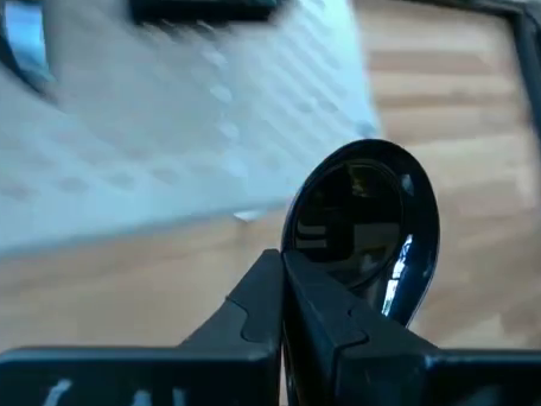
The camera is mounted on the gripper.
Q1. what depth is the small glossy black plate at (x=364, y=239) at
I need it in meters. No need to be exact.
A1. 0.13 meters

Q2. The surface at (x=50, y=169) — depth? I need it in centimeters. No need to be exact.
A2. 12 centimeters

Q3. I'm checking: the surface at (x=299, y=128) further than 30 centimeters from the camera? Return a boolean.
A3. False

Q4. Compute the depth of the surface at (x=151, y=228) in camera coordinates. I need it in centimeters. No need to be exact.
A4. 14 centimeters

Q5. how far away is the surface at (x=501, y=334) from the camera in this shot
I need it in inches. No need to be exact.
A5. 19 inches

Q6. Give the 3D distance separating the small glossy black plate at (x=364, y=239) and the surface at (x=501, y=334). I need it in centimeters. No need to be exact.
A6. 47 centimeters

